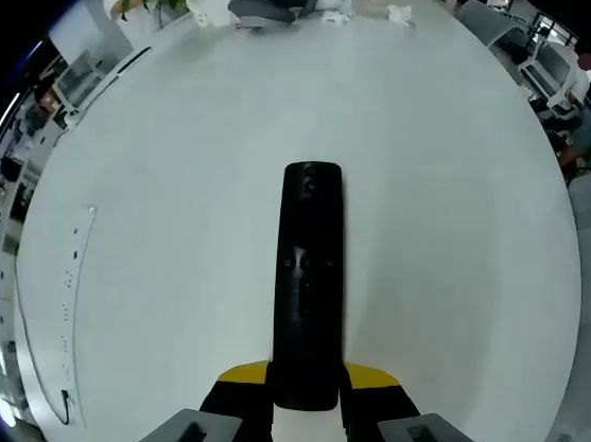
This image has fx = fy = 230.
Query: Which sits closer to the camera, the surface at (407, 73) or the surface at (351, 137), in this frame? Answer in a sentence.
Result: Of the surface at (407, 73) and the surface at (351, 137), the shallower in depth is the surface at (351, 137).
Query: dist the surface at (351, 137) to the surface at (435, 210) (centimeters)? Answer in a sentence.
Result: As the crow flies, the surface at (351, 137) to the surface at (435, 210) is 8.4 centimetres.
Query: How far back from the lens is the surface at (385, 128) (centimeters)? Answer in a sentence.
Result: The estimated depth of the surface at (385, 128) from the camera is 16.4 centimetres.
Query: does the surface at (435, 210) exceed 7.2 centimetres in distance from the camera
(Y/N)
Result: Y
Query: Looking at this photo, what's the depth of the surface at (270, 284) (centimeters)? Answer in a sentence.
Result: The z-distance from the camera to the surface at (270, 284) is 13.2 centimetres.
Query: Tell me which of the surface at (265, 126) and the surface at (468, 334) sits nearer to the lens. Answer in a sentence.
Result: Out of the surface at (265, 126) and the surface at (468, 334), closest to the camera is the surface at (468, 334).
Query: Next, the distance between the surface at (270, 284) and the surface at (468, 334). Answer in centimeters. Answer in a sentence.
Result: The distance separating the surface at (270, 284) and the surface at (468, 334) is roughly 13.9 centimetres.
